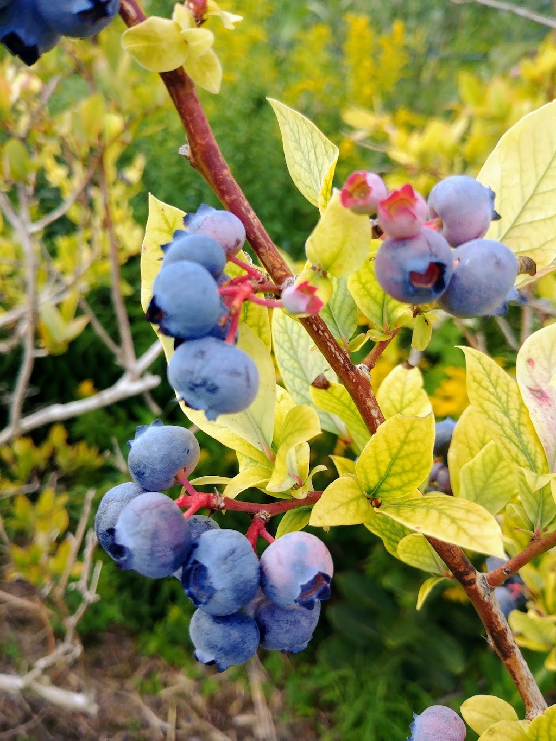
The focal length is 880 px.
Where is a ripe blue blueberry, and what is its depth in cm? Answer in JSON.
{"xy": [213, 377], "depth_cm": 13.2}
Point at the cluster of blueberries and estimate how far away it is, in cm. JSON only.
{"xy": [213, 557], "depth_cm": 14.7}
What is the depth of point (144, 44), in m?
0.143
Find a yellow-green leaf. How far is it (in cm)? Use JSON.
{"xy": [448, 521], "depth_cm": 15.1}
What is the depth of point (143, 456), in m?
0.162
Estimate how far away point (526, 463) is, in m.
0.172
